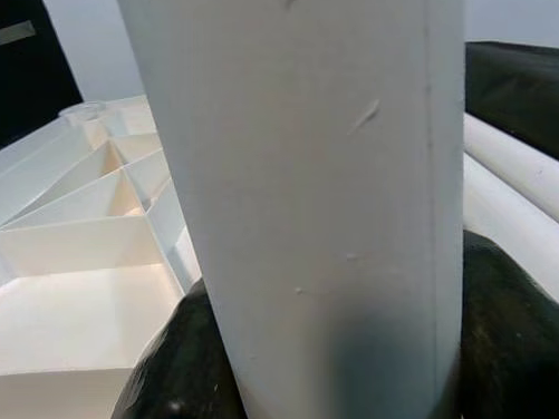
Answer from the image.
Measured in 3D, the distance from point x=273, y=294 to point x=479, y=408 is 33mm.
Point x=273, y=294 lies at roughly 57mm from the camera.
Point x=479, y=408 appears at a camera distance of 61mm.
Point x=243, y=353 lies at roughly 62mm from the camera.
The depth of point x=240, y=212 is 55mm.
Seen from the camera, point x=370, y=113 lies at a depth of 50mm.
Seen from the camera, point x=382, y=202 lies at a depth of 53mm.
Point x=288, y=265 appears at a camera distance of 55mm.
